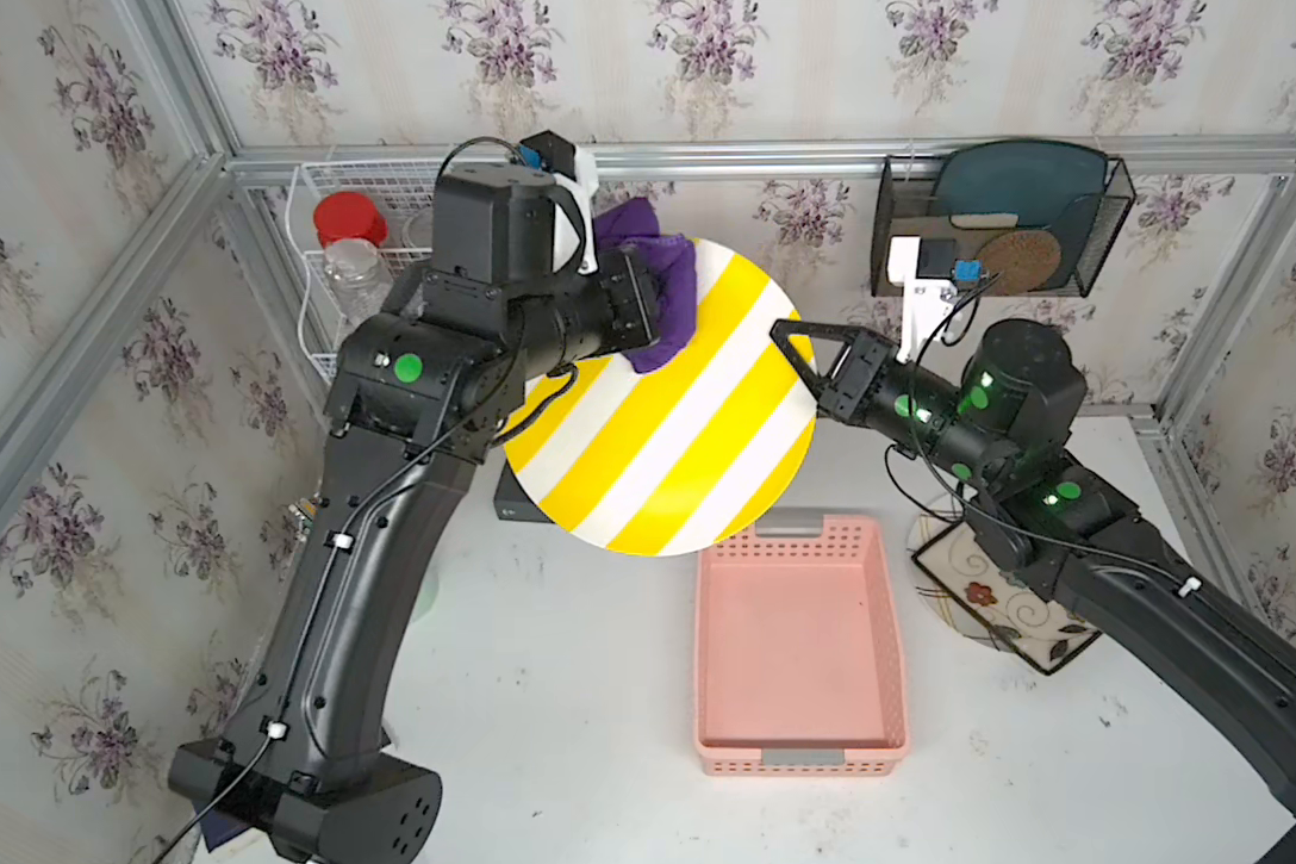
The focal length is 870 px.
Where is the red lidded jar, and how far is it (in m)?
(336, 216), 0.928 m
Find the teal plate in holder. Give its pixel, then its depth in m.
(1041, 187), 0.939 m
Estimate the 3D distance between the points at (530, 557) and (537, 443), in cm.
41.7
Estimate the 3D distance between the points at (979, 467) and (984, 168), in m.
0.478
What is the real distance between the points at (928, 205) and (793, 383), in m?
0.412
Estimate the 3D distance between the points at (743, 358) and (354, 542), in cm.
33.9
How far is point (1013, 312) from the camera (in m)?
1.168
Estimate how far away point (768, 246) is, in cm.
109.1
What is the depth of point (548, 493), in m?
0.679
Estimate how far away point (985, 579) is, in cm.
103.3
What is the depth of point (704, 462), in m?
0.673
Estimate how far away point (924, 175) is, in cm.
99.2
